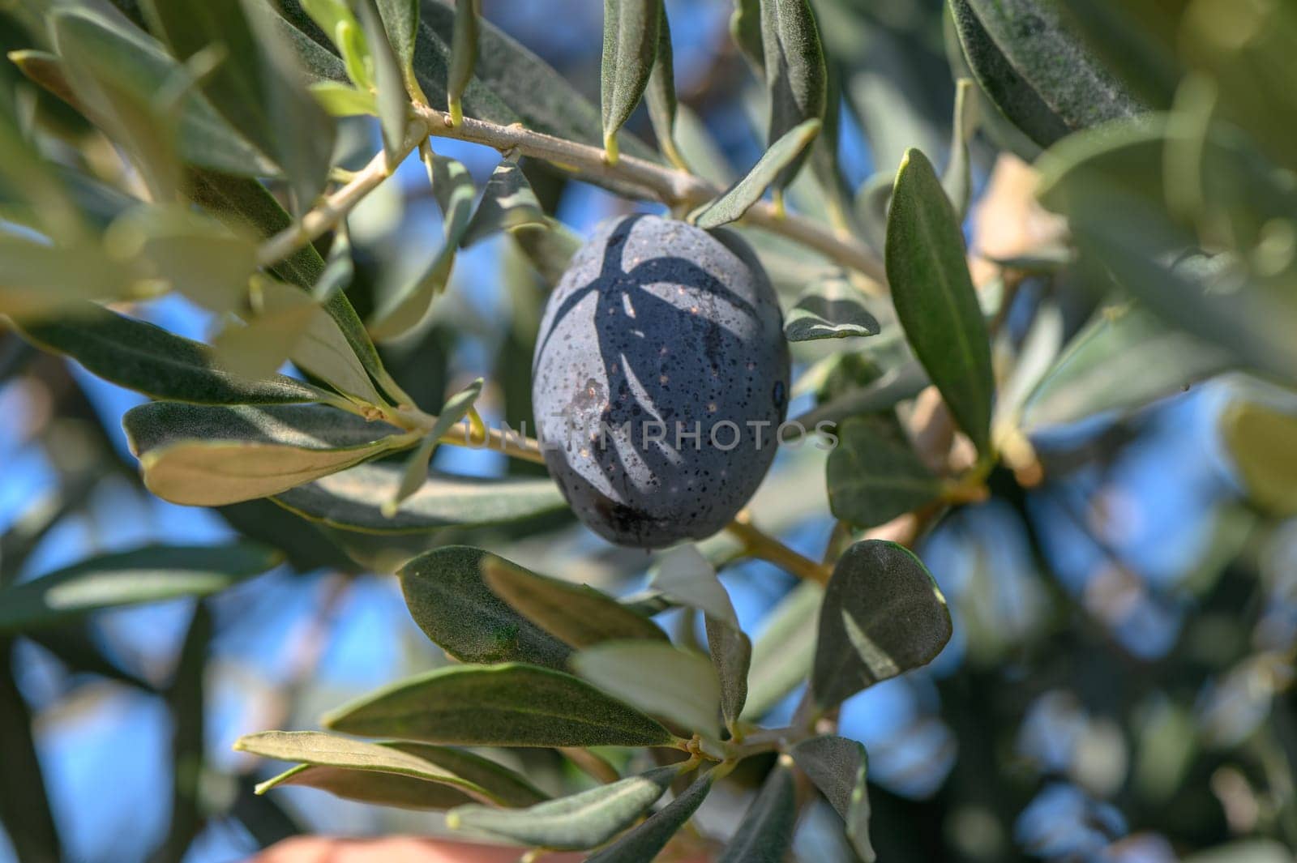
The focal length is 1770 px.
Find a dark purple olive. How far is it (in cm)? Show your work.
Position in the image: (659, 381)
Opposite edges: (648, 547), (669, 220)
Apparent size = √((669 − 648)² + (547 − 220)²) = 328 px
Actual size ≈ 2.7 cm
Depth = focal length × actual size / apparent size = 1770 × 2.7 / 328 = 14.6 cm
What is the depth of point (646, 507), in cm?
14.6
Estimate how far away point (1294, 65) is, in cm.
11.1
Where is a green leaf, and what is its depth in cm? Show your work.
Position in the image: (497, 711)
Opposite edges: (331, 713), (674, 739)
Apparent size = √((674 − 331)² + (739 − 713)²) = 344 px
Actual size ≈ 2.6 cm
Depth = focal length × actual size / apparent size = 1770 × 2.6 / 344 = 13.4 cm
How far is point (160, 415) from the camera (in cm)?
13.9
